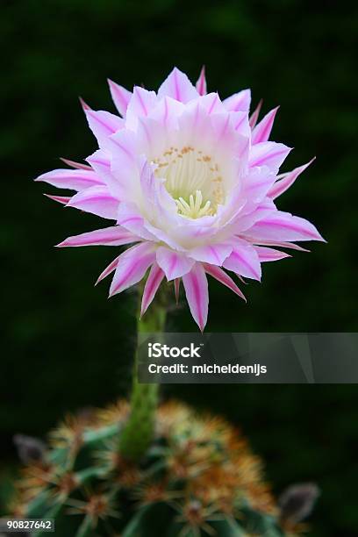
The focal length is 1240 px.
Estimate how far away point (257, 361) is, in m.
0.603
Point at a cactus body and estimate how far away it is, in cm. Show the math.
Location: (153, 483)
Endpoints: (24, 476), (268, 489)
Size in the image = √((268 − 24)² + (489 − 476)²) = 244 px
True size ≈ 13.3 cm
Depth = focal length × true size ÷ size in the image = 1240 × 13.3 ÷ 244 = 67.6 cm
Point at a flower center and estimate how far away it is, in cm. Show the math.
Location: (191, 181)
Endpoints: (168, 148), (214, 213)
Size in the image = √((214 − 168)² + (213 − 148)²) = 80 px
True size ≈ 3.4 cm
Depth = focal length × true size ÷ size in the image = 1240 × 3.4 ÷ 80 = 52.7 cm
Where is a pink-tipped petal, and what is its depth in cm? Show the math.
Location: (101, 238)
Endpoints: (57, 245), (137, 237)
Size in the image = √((137 − 57)² + (245 − 237)²) = 80 px
True size ≈ 3.2 cm
Depth = focal length × true size ÷ size in the image = 1240 × 3.2 ÷ 80 = 49.6 cm
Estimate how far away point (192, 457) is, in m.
0.673
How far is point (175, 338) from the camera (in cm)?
59.2
